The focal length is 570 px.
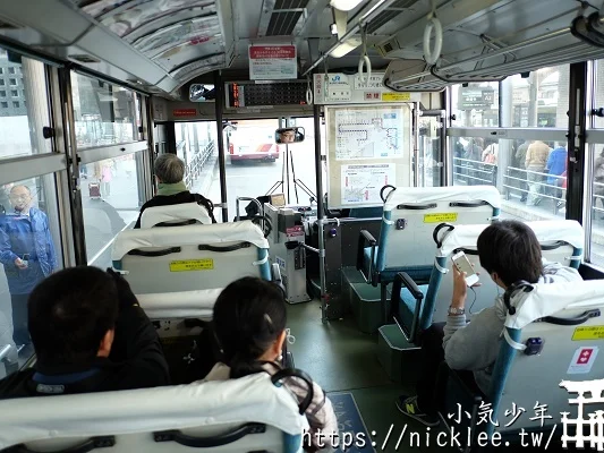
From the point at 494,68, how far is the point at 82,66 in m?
2.59

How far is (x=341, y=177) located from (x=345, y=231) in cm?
67

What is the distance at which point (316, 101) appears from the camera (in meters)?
5.76

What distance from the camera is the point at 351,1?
2.66 meters

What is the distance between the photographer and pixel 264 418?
4.38 ft

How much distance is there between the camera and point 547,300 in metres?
1.93

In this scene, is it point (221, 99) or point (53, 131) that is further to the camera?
point (221, 99)

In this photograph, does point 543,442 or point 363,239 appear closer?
point 543,442

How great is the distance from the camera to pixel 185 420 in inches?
51.6

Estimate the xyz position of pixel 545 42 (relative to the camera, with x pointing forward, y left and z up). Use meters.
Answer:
(3.10, -1.33, 1.01)

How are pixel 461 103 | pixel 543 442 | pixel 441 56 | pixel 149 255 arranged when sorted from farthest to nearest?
pixel 461 103 → pixel 441 56 → pixel 149 255 → pixel 543 442

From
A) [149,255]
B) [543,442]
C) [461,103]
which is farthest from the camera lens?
[461,103]

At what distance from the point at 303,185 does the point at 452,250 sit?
12.8ft

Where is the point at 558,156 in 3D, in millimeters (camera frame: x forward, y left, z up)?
(4295, -1939, 528)

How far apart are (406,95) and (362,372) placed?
3.21 metres

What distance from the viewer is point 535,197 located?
469 centimetres

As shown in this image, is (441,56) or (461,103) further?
(461,103)

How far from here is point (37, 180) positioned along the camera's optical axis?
314 centimetres

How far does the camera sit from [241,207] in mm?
7092

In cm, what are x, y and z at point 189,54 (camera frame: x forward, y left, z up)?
(471, 93, 142)

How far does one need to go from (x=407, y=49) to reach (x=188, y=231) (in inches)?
97.2

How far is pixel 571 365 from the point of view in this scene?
6.97 feet

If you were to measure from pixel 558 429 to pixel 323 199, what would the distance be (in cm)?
409
